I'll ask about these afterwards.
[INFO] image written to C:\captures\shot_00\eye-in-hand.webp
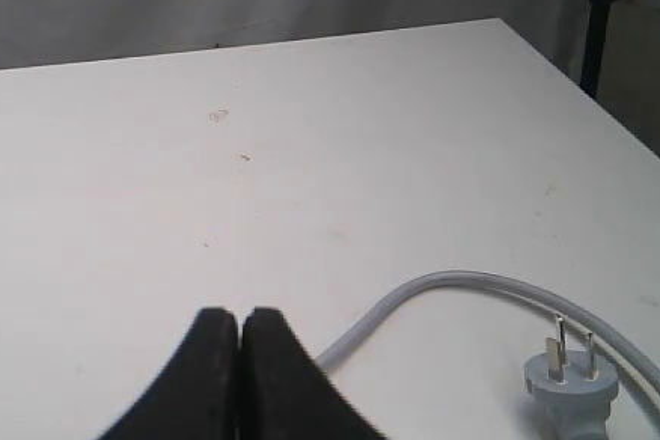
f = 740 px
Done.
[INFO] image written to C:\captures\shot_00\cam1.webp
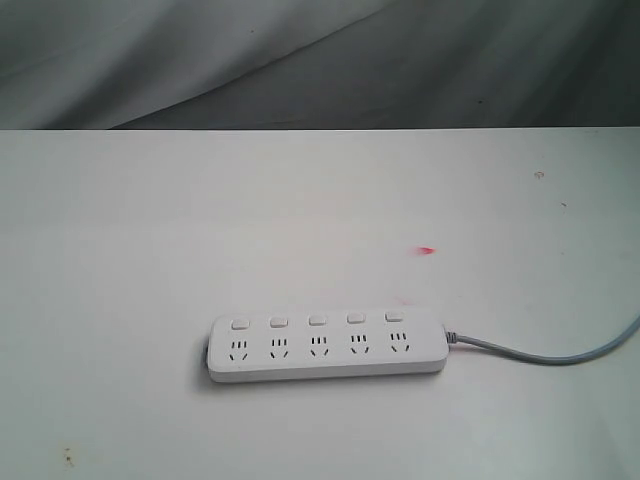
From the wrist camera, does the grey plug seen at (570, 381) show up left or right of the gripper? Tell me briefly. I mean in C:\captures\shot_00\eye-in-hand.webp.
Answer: right
